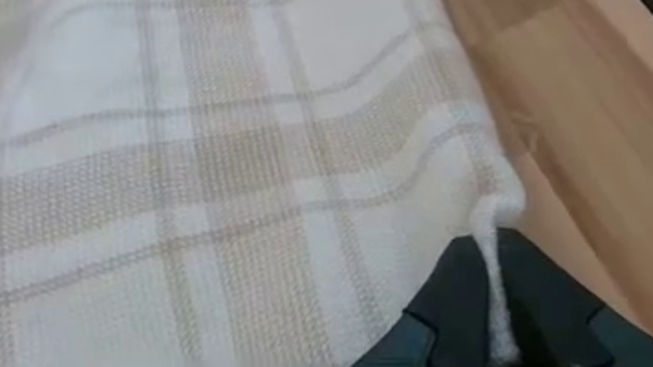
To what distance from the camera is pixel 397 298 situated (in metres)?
0.132

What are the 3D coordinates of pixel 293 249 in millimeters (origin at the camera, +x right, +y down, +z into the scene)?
(-7, 16, 145)

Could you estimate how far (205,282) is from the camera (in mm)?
146

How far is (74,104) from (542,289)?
0.139 m

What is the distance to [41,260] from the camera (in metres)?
0.156

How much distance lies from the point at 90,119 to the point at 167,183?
0.097 feet

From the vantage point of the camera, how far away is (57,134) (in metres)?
0.168

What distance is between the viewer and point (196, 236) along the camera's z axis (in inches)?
5.95

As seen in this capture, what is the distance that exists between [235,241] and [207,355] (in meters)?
0.027

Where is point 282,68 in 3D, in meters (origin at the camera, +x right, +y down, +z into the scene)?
(-0.012, -0.033, 0.171)

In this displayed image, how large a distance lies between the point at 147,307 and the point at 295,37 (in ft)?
0.273

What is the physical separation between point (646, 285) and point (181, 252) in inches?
4.41

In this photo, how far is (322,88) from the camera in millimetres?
165

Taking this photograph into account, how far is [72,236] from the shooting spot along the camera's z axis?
0.512 ft

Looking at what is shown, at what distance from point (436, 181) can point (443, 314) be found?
0.068 meters

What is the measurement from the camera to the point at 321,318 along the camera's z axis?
13.6cm

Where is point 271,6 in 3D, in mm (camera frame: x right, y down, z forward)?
(-16, -53, 181)

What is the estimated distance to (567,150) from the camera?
5.88 inches
